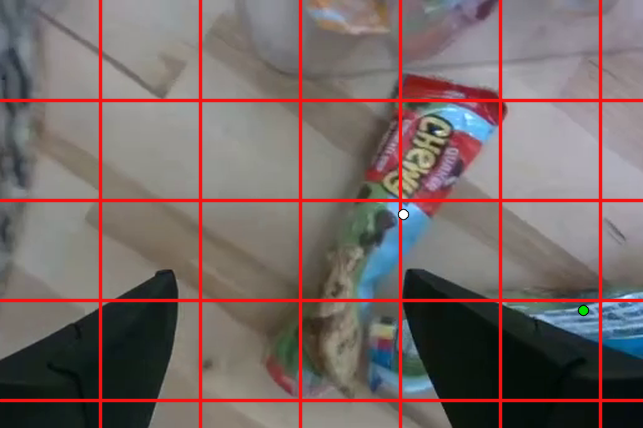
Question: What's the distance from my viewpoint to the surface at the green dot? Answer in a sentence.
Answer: Along the camera's viewing axis, the surface at the green dot is 144 millimetres out.

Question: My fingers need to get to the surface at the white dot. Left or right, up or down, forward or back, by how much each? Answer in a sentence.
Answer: To bring the fingertips to the surface at the white dot, the gripper must move 37 millimetres right, 10 millimetres up and 34 millimetres forward.

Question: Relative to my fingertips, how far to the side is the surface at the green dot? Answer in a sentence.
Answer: The left-right offset of the surface at the green dot with respect to the end effector is 104 millimetres right.

